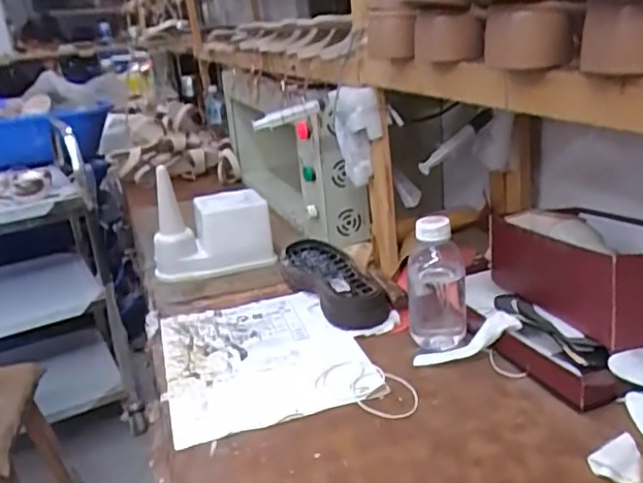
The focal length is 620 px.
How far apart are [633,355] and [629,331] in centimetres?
2.3

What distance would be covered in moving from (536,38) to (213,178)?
1.283m

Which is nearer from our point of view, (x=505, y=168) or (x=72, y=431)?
(x=505, y=168)

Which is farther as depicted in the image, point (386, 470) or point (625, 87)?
point (386, 470)

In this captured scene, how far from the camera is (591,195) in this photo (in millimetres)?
807

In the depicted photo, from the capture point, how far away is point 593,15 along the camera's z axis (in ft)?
1.338

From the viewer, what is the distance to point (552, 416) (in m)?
0.601

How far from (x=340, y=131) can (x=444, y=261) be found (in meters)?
0.256

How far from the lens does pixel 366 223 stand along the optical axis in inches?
41.67

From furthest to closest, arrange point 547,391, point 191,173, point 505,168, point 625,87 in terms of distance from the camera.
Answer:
point 191,173, point 505,168, point 547,391, point 625,87

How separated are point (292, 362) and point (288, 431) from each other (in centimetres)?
12.9

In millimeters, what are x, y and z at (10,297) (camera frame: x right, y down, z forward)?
(-843, 153, 1673)

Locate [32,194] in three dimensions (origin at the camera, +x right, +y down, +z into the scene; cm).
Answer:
(-72.3, -11.7, 154.1)

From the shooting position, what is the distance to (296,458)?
58.3cm

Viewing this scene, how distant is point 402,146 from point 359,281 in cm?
31.0

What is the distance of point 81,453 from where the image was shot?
1.763 meters

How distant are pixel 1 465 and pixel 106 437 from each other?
75.9cm

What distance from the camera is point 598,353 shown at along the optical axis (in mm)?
622

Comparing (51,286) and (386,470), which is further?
(51,286)

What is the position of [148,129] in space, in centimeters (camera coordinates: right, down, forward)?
(-48.1, -31.1, 170.6)

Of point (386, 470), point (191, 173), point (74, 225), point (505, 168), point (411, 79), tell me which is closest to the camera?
point (386, 470)

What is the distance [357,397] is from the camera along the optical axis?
2.180 feet

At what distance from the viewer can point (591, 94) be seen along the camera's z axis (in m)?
0.431
